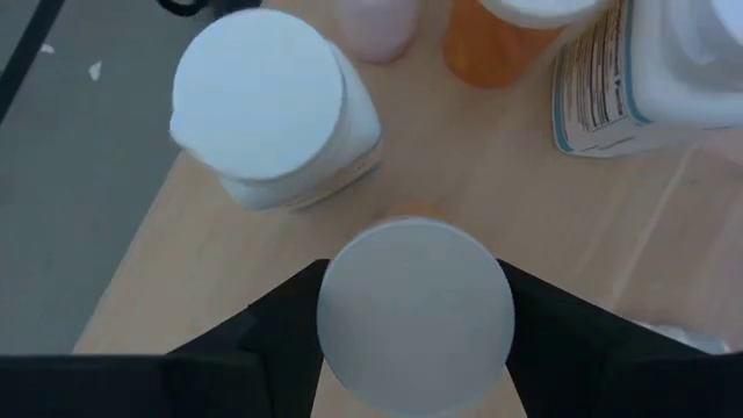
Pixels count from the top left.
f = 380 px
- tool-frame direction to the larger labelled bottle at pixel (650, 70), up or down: up
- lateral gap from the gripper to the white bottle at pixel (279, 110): 3 cm to the left
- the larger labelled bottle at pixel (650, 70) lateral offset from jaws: 6 cm to the right
